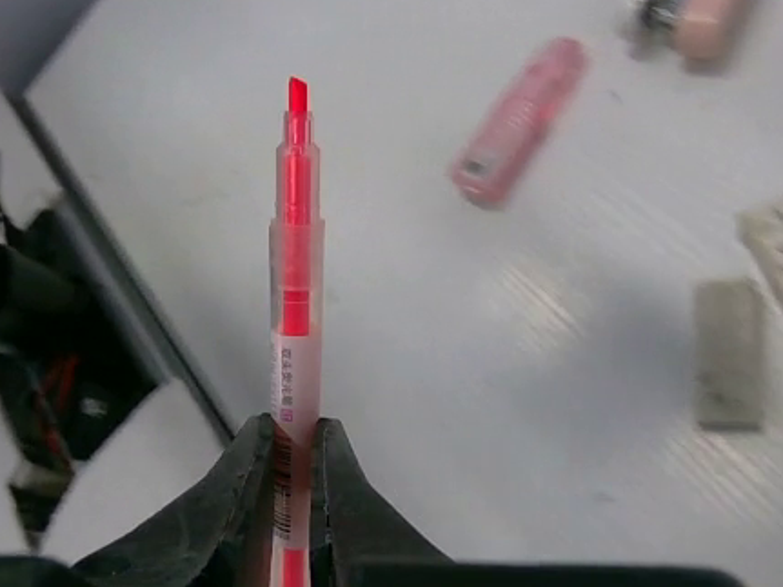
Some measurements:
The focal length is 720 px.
longest extent of the grey eraser at (729,306) ... 2.2 inches.
depth of the grey eraser at (729,306) ... 10.1 inches.
